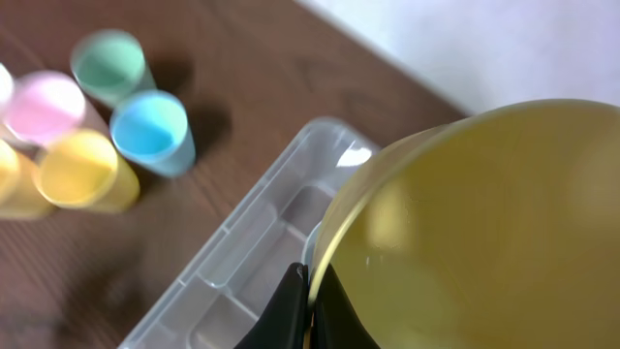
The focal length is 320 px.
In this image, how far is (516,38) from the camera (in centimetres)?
33.9

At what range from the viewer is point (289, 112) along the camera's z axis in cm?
43.8

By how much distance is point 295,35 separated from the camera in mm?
480

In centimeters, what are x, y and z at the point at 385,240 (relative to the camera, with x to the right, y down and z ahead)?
(3.2, 2.8, 12.9)

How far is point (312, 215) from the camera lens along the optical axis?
39.4 centimetres

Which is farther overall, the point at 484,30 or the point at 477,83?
the point at 477,83

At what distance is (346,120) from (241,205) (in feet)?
0.772

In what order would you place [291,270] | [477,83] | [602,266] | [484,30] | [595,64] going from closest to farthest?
[291,270], [602,266], [595,64], [484,30], [477,83]

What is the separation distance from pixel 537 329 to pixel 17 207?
0.444 m

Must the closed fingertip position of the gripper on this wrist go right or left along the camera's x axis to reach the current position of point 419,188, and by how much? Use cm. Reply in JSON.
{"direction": "right", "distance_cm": 4.5}

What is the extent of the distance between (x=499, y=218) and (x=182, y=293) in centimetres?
22.0

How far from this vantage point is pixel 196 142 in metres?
0.413

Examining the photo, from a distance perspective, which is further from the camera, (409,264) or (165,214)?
(165,214)

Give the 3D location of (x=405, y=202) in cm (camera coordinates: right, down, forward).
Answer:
(3.9, 1.2, 12.6)

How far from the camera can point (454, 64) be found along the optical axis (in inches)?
16.27

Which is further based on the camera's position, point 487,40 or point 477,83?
point 477,83

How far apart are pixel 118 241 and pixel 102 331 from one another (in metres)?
0.095

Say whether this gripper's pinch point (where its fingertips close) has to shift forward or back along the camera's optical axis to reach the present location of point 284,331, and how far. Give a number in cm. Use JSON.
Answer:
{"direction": "back", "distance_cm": 3.4}

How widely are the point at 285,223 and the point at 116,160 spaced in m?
0.195

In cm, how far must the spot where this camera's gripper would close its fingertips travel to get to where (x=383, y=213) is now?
4.7

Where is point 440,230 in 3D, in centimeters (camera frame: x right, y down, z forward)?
(5.6, 2.4, 13.2)

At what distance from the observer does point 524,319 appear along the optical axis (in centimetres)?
13.3

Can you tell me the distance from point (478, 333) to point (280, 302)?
10.9 centimetres

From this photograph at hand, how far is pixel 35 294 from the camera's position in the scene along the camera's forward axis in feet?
1.120

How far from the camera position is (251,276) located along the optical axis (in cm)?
36.6

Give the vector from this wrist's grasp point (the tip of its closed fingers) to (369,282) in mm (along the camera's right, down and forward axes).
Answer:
(26, 10, 33)

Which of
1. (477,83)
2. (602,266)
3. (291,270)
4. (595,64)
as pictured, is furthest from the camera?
(477,83)
